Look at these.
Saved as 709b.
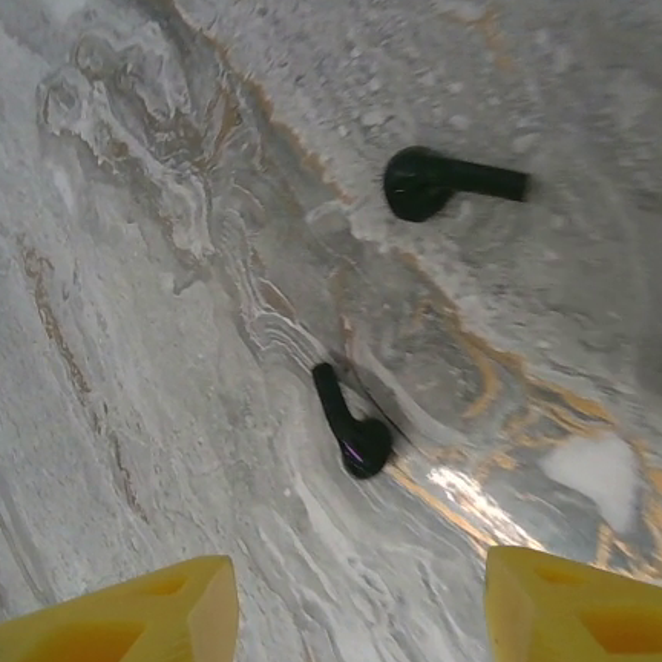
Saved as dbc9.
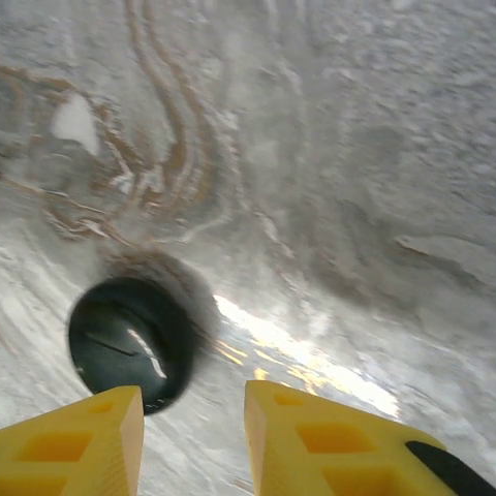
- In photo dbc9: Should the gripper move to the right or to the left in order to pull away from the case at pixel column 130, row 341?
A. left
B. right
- B
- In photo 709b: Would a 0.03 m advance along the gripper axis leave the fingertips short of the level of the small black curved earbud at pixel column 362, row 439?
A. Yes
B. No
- A
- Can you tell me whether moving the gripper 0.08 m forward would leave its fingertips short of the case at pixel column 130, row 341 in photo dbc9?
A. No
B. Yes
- A
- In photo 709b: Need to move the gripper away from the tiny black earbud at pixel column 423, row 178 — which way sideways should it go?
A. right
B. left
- B
